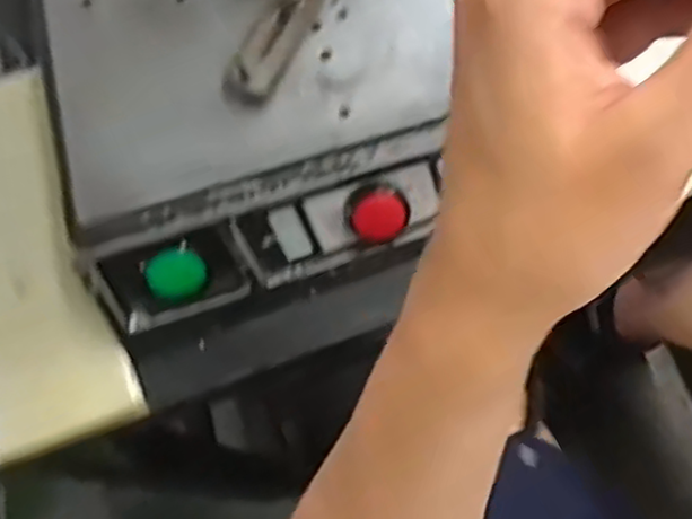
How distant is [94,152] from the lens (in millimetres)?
557

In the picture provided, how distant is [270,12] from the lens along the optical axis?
1.764ft

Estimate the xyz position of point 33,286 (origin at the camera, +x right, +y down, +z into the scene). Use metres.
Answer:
(-0.209, 0.017, 0.625)

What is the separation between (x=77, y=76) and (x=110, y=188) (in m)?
0.086

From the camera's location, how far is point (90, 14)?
0.588 metres

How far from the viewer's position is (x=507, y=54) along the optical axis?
16.6cm

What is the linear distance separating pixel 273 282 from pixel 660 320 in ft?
1.071

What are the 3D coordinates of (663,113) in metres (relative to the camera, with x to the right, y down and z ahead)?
(0.069, -0.032, 0.150)

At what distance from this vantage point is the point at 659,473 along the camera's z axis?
41.28 inches

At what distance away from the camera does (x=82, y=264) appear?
545 millimetres

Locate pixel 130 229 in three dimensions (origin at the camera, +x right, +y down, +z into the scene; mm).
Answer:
(-127, -21, 538)

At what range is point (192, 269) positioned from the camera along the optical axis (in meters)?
0.561

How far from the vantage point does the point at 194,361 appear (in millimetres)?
590

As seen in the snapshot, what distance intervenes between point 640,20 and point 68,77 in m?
0.454

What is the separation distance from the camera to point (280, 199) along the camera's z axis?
530mm
